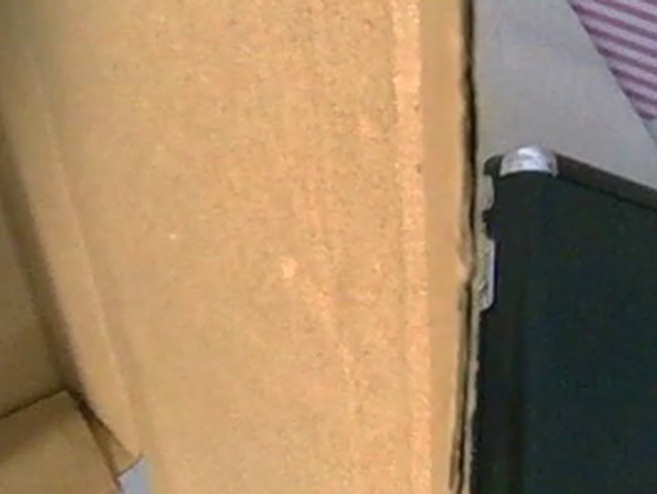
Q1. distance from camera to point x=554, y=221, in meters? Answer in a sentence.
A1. The distance between the lens and point x=554, y=221 is 0.353 meters.

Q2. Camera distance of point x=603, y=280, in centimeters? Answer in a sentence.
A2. In camera coordinates, point x=603, y=280 has a depth of 36.0 centimeters.

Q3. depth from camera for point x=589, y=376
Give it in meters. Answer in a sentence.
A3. Seen from the camera, point x=589, y=376 lies at a depth of 0.347 meters.

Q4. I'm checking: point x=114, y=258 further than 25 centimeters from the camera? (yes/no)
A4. No.

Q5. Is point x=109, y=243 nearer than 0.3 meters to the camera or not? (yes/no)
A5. Yes.

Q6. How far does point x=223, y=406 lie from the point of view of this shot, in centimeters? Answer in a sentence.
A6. The camera is separated from point x=223, y=406 by 15.8 centimeters.

